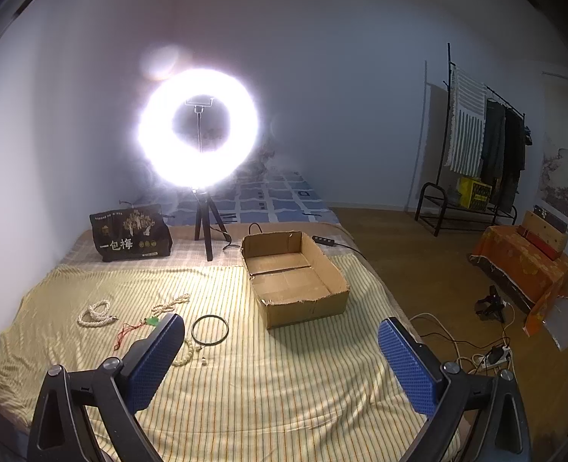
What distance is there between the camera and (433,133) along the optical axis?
1.812 m

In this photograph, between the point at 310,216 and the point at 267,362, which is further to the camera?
the point at 310,216

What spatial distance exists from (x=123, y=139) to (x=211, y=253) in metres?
0.866

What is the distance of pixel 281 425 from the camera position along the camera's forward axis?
0.234 meters

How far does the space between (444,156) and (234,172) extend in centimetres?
170.0

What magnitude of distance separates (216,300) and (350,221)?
1.507 metres

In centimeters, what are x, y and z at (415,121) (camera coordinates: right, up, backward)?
(122.2, 103.5, -176.5)

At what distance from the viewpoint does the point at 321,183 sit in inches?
76.90

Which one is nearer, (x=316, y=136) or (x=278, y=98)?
(x=278, y=98)

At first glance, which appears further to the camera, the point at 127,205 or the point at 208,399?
the point at 127,205

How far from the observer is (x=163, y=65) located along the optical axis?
119.0 centimetres

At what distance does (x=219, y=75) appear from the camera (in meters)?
0.445

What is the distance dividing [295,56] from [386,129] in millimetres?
989

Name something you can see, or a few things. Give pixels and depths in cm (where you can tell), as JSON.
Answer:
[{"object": "green pendant", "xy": [141, 325], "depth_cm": 36.5}, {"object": "black printed bag", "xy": [130, 233], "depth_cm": 54.7}, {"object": "tripod", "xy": [198, 131], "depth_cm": 50.7}, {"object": "black bangle", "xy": [209, 330]}, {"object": "pale bead strand", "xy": [187, 357]}, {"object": "open empty cardboard box", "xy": [293, 275], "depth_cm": 54.1}]

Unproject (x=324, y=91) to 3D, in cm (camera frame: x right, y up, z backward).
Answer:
(32.7, 111.5, -161.6)

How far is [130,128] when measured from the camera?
0.961 meters

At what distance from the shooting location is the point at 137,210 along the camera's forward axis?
0.533 m

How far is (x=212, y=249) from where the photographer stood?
2.124 ft
